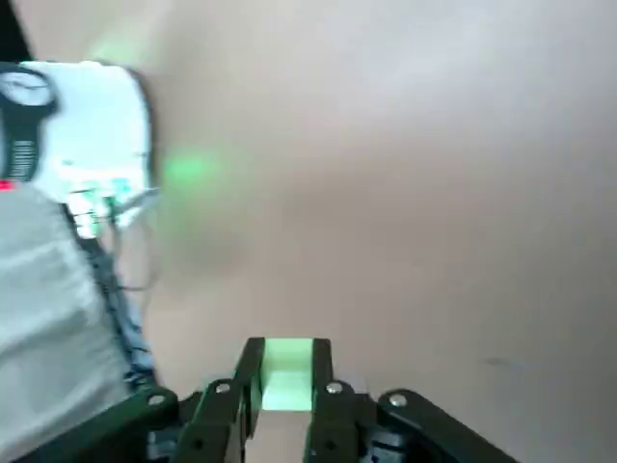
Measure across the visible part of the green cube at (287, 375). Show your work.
Actual size ≈ 2.6 cm
Edge pixels: (287, 339), (287, 411)
Size in pixels = 411 - 339 = 72 px
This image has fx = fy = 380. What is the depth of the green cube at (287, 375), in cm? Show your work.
Distance from the camera = focal length * actual size / size in pixels = 380 * 2.6 / 72 = 13.7 cm
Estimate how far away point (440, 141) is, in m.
0.25
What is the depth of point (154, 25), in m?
0.42
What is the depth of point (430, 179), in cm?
26.1
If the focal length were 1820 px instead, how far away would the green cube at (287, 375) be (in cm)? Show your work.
Distance from the camera = focal length * actual size / size in pixels = 1820 * 2.6 / 72 = 65.7 cm
